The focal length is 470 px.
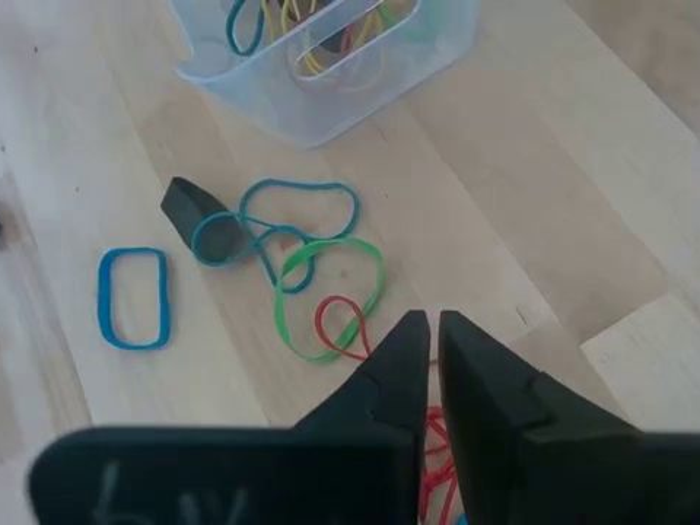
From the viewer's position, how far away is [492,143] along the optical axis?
221 mm

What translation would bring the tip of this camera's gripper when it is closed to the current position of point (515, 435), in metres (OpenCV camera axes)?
(0.004, 0.005, -0.047)

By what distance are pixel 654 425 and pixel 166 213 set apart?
0.248 meters

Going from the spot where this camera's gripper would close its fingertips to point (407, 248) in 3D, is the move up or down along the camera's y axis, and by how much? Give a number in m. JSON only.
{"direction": "up", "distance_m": 0.025}

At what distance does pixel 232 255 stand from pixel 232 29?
0.446 feet

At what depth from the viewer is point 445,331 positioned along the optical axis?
0.321 feet

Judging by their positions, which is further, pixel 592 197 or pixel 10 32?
pixel 10 32

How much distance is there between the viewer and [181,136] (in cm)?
28.6

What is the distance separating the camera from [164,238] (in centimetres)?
27.3

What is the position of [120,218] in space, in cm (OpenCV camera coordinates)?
(-13.5, -2.6, 28.8)

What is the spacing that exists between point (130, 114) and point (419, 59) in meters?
0.187

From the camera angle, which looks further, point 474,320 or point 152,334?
point 152,334

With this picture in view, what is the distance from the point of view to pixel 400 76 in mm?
232

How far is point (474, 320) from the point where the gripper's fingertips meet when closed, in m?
0.105

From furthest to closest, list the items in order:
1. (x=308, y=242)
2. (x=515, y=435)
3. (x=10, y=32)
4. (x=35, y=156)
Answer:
1. (x=10, y=32)
2. (x=35, y=156)
3. (x=308, y=242)
4. (x=515, y=435)

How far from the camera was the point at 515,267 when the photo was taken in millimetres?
205

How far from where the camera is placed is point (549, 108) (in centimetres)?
21.5

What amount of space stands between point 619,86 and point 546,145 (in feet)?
0.138

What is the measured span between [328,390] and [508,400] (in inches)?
6.52

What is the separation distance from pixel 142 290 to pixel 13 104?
0.188m

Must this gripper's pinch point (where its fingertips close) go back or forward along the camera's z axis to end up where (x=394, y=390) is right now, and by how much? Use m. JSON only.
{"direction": "back", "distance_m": 0.042}

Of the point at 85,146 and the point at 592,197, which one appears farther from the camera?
the point at 85,146

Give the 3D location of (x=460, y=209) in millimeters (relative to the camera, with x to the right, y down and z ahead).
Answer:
(52, -25, 220)

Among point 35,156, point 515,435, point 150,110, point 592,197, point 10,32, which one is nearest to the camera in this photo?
point 515,435

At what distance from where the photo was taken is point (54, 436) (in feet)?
0.881

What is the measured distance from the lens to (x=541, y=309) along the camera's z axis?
0.198 m

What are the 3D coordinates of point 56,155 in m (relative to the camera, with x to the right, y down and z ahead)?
(-0.190, -0.070, 0.318)
